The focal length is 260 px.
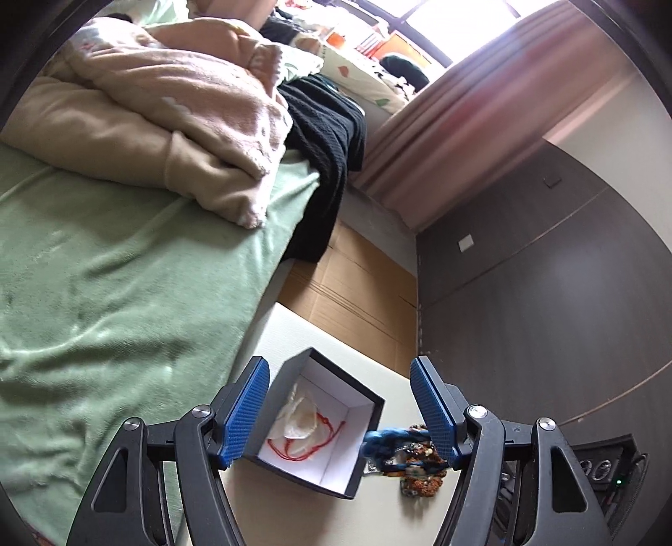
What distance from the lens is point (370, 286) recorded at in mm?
1174

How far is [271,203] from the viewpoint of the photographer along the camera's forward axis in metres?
0.377

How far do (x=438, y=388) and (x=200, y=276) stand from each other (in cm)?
25.7

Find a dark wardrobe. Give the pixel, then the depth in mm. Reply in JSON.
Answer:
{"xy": [545, 294], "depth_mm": 720}

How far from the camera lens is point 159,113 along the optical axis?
20.7 centimetres

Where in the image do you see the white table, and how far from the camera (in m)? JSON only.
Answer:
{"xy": [294, 332], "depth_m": 0.300}

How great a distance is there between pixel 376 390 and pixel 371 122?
1.405 m

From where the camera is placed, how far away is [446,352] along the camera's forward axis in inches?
39.72

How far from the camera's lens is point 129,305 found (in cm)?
18.9

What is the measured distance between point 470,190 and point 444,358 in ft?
3.331

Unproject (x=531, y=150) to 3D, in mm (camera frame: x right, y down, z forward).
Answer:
(1120, -818, 1017)

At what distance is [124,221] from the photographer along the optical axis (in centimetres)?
21.1

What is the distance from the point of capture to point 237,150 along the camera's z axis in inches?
10.91

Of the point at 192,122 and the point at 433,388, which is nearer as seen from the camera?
the point at 433,388

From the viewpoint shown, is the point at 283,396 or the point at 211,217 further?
the point at 211,217

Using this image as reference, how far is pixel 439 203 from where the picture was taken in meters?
1.449

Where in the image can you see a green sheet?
(104, 294)

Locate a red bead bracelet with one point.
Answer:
[319,436]

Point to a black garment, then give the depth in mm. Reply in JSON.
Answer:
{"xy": [324, 138], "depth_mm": 513}

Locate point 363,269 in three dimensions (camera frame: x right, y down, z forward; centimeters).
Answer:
(11.8, -10.5, 120.3)

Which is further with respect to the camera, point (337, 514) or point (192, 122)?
point (192, 122)

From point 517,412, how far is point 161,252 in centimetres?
93.8
